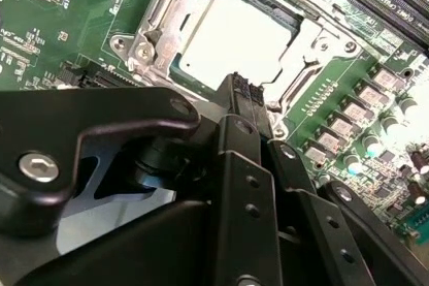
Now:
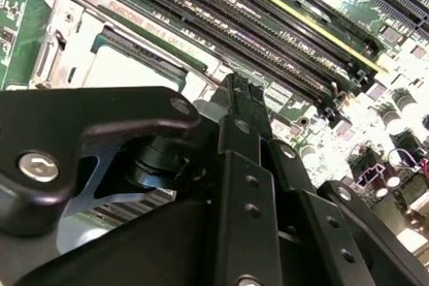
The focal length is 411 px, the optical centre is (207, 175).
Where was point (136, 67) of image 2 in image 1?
[253, 14]
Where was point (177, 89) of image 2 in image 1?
[290, 37]
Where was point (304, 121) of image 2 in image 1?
[408, 73]
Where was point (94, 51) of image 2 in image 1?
out of view
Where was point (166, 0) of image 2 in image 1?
out of view
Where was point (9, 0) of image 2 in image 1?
out of view
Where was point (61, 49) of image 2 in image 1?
out of view
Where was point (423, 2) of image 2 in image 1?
out of view
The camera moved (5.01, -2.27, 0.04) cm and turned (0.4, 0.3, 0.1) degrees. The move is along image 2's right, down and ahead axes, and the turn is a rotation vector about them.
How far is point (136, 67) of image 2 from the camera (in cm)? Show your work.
In image 1: (253, 14)
Lens distortion: small
Corrected for the turn = (253, 14) rotated by (-0.4, -0.3, -0.1) degrees = (250, 17)
Disparity in x = 250 − 136 = 114 px
Pixels from centre = 250 − 207 = 43 px
Depth = (focal length × move right − pixels from centre × move ahead) / disparity = (411 × 5.01 − 43 × 0.04) / 114 = (2059.11 − 1.72) / 114 = 2057.39 / 114 = 18.0 cm
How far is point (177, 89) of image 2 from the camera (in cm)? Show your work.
In image 1: (290, 37)
Lens distortion: small
Corrected for the turn = (290, 37) rotated by (-0.4, -0.3, -0.1) degrees = (287, 40)
Disparity in x = 287 − 177 = 110 px
Pixels from centre = 287 − 207 = 80 px
Depth = (focal length × move right − pixels from centre × move ahead) / disparity = (411 × 5.01 − 80 × 0.04) / 110 = (2059.11 − 3.2) / 110 = 2055.91 / 110 = 18.7 cm
